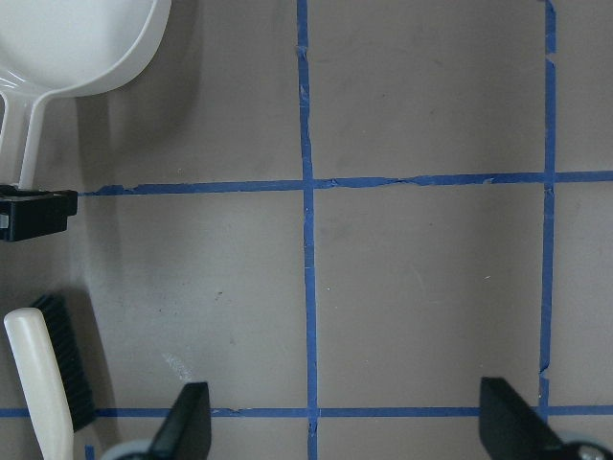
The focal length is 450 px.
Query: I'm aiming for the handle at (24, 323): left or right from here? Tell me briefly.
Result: Looks like left.
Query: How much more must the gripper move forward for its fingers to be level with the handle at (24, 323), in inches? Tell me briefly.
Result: Still 9.9 inches.
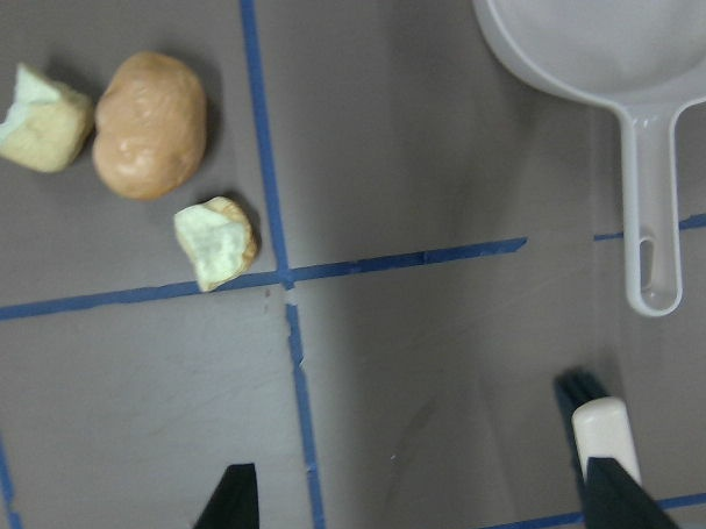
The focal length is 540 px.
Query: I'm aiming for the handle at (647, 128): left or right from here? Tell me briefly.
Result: Looks like right.
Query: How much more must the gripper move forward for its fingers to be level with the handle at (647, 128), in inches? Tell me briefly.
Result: Still 7.9 inches.
